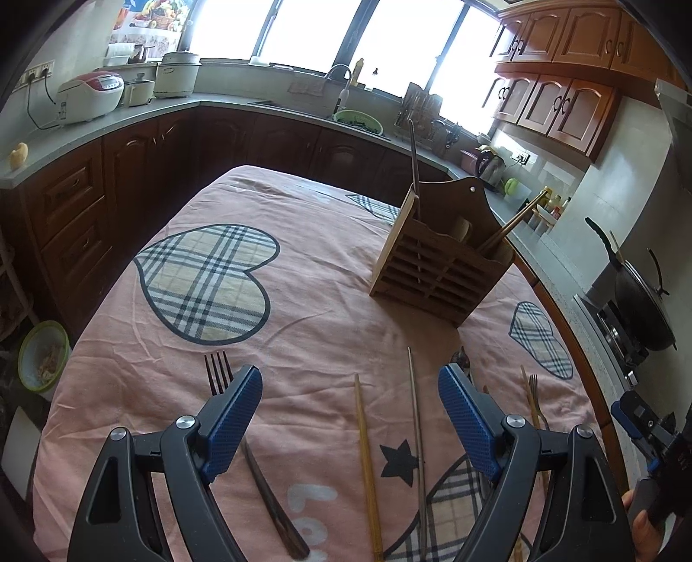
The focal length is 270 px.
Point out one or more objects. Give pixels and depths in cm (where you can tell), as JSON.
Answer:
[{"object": "dark fork", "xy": [218, 371], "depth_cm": 20.5}, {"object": "wooden slatted utensil holder", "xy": [437, 268], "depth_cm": 31.6}, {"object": "wooden chopstick", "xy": [368, 466], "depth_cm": 18.9}, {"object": "rice cooker", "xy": [90, 95]}, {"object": "wok", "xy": [639, 298]}, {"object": "pink tablecloth", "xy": [312, 302], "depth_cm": 30.2}]

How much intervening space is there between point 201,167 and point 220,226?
1271mm

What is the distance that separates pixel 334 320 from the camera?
0.973ft

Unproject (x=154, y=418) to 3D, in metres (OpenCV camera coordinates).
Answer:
(-0.153, 0.097, 0.153)

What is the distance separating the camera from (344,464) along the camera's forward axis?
187 mm

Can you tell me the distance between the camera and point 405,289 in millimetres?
343

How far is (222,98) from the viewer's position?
3.757 feet

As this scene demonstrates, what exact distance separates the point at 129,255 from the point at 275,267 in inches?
44.04

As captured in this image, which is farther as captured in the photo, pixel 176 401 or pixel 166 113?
pixel 166 113

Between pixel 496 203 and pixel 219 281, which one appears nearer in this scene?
pixel 219 281

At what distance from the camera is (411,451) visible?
212 mm

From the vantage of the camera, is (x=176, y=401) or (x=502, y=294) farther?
(x=502, y=294)

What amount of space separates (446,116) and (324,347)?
6.931ft

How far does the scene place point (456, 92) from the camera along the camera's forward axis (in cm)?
147.1

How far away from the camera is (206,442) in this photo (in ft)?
0.209

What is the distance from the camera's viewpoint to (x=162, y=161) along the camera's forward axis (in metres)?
0.920

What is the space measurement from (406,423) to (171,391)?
21.3cm

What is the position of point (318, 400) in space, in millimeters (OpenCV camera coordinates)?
(-27, 92, 222)
